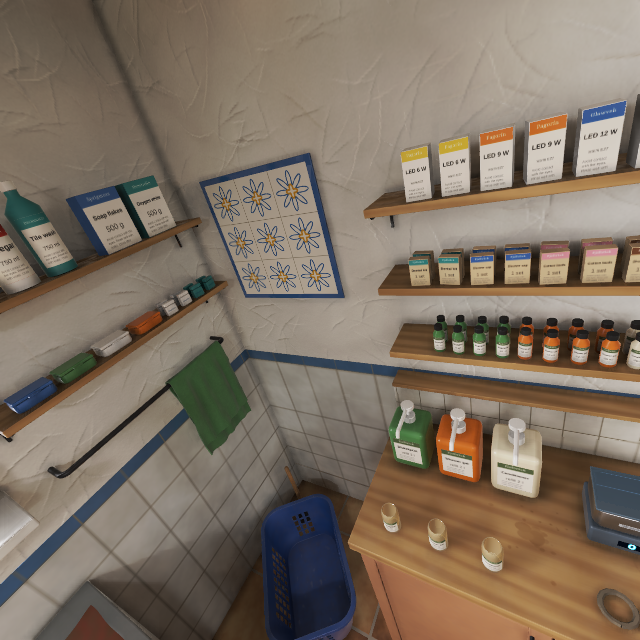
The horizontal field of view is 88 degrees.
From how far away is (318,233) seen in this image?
1107 mm

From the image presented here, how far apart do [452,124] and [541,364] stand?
2.055ft

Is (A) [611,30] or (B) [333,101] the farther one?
(B) [333,101]

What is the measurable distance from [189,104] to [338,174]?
565 millimetres

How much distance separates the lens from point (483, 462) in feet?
3.503

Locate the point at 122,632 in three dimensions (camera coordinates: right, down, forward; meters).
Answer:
(-0.560, 0.886, 0.937)

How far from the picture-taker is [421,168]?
72.8 cm

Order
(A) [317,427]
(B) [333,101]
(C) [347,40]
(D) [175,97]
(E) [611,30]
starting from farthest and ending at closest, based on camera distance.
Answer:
(A) [317,427]
(D) [175,97]
(B) [333,101]
(C) [347,40]
(E) [611,30]

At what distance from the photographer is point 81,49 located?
3.366ft

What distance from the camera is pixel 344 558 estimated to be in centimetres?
148.4

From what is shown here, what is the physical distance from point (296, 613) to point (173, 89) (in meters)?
2.239

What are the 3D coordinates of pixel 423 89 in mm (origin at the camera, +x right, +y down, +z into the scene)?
(243, -541, 776)

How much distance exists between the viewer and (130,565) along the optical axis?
1222 millimetres

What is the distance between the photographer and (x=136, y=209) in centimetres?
103.8

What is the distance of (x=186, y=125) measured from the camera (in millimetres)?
1131

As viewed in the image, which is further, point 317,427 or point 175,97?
point 317,427

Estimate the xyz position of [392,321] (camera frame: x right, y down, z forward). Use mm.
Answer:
(257, 5, 1173)

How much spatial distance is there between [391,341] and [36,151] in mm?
1242

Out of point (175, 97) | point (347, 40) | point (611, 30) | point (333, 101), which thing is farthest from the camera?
point (175, 97)

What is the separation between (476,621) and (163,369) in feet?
4.201

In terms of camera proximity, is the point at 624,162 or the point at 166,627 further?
the point at 166,627

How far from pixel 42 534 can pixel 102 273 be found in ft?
2.663

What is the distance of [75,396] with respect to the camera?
3.441ft
